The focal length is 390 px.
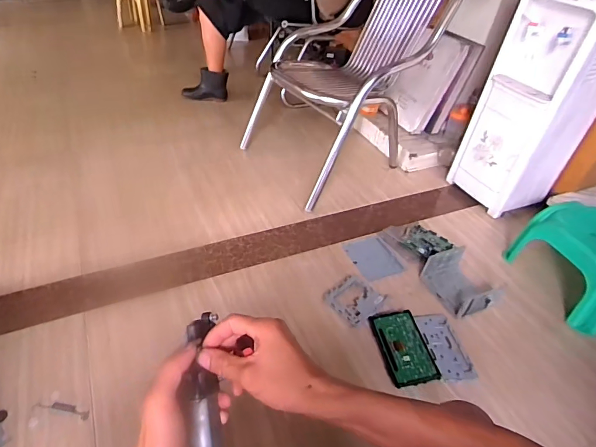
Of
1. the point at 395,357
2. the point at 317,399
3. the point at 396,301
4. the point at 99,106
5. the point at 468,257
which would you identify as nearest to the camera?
the point at 317,399

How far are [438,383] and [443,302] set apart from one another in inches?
10.67

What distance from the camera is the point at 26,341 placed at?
0.97 metres

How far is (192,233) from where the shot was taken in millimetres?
1320

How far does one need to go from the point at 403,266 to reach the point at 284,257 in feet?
1.22

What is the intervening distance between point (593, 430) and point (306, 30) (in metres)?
1.58

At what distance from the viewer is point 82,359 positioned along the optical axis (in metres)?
0.96

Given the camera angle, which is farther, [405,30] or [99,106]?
[99,106]

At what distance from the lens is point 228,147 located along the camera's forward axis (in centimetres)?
174.2

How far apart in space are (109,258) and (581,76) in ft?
4.77

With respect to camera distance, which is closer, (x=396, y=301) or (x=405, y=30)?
(x=396, y=301)

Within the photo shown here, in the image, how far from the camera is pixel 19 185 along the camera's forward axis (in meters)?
1.46

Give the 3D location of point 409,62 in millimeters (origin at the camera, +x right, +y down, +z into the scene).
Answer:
(364, -530, 1337)

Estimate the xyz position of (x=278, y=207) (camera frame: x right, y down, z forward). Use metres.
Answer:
(-0.076, -0.057, 1.464)

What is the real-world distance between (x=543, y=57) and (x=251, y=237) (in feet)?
3.31

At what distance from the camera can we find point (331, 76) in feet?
5.18

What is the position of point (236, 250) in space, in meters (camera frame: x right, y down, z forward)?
(-0.204, 0.089, 1.273)

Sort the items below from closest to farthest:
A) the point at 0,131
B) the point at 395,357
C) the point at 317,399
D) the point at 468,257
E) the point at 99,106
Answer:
the point at 317,399 → the point at 395,357 → the point at 468,257 → the point at 0,131 → the point at 99,106

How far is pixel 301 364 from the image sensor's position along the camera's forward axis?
0.39 meters

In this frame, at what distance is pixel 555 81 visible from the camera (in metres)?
1.16

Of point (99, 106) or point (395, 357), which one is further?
point (99, 106)

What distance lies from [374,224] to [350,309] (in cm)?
45.4

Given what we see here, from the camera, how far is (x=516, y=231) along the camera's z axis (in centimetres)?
143.4
